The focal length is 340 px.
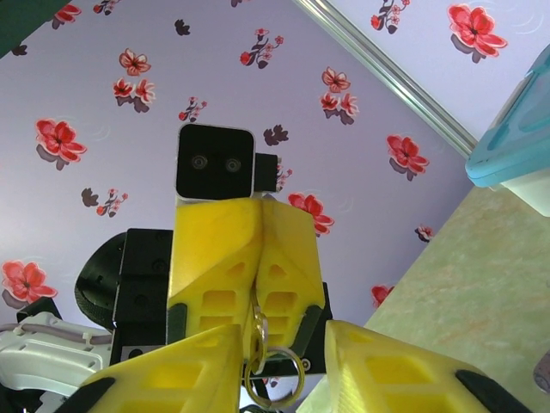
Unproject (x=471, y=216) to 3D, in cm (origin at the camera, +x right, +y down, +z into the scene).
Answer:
(36.6, 1.8, 62.7)

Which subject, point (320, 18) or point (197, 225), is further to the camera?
point (320, 18)

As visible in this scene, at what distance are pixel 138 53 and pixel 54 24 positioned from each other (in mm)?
196

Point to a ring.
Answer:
(294, 356)

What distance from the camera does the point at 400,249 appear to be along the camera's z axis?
30.01 inches

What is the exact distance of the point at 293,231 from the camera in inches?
4.00

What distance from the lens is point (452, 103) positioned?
75.1 centimetres

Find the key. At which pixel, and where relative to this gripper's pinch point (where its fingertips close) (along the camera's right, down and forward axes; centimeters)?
(261, 321), offset (-0.7, 0.0, 1.4)

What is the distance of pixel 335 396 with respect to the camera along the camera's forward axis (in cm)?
8.1

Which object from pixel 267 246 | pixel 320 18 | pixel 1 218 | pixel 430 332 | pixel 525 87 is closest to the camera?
pixel 267 246

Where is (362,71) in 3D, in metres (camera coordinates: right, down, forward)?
(0.205, -0.327, 0.806)

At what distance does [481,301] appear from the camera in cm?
43.9

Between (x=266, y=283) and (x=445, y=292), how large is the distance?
508 mm

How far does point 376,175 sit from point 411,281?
0.260 m

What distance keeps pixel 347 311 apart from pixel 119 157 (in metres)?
0.596

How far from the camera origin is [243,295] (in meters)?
0.100

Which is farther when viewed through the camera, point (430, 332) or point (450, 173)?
point (450, 173)

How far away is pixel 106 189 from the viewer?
70.9 centimetres

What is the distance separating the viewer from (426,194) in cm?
78.6
